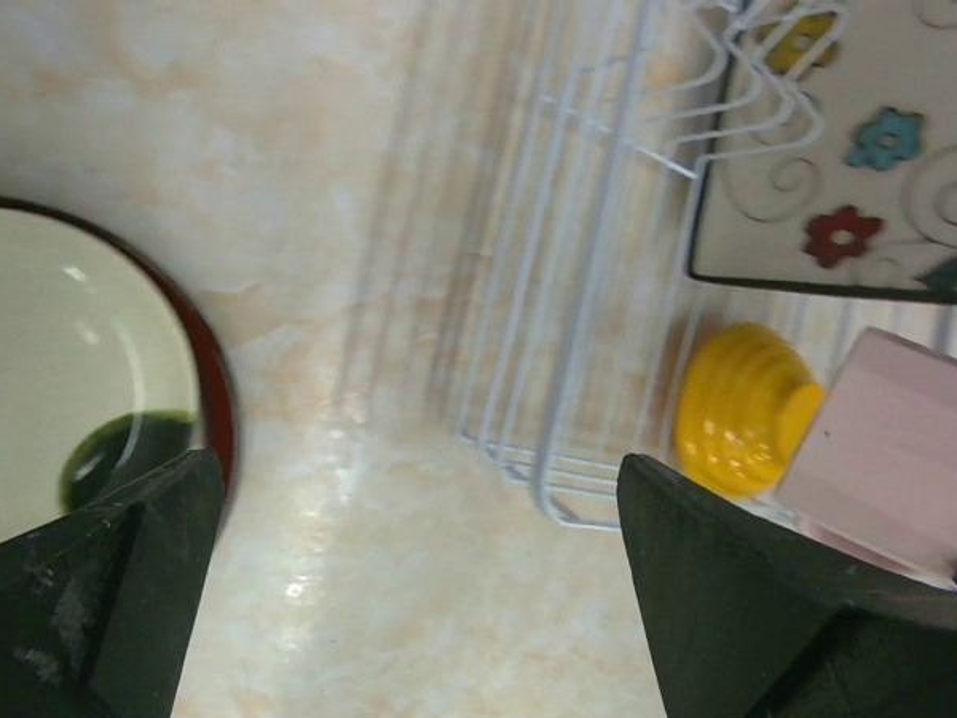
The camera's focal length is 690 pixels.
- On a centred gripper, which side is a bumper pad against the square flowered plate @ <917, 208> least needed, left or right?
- left
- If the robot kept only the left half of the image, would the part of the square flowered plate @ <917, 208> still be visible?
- no
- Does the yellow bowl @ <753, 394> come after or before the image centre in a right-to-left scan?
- before
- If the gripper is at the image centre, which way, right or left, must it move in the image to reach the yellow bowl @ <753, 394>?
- right
